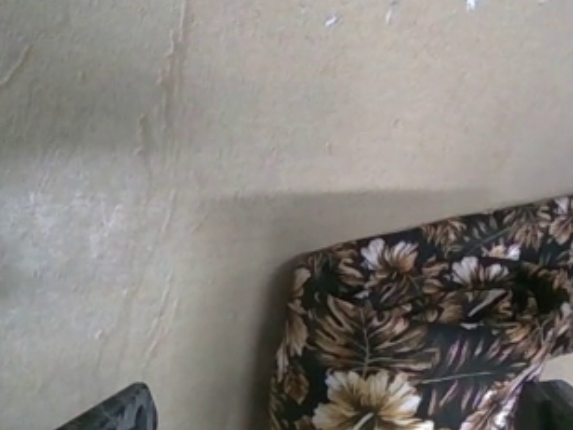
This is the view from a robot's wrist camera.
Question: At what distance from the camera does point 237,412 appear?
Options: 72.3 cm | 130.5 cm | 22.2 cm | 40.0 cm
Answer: 22.2 cm

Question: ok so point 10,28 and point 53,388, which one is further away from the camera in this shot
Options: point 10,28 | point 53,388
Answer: point 53,388

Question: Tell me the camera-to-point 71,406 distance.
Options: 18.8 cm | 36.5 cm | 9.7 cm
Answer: 18.8 cm

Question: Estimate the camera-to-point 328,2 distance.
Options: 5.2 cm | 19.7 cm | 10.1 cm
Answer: 19.7 cm

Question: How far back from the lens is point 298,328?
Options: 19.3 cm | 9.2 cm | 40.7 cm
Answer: 19.3 cm

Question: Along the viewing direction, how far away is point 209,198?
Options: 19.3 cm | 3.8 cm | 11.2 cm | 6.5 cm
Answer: 19.3 cm

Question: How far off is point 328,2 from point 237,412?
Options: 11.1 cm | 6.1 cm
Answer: 11.1 cm

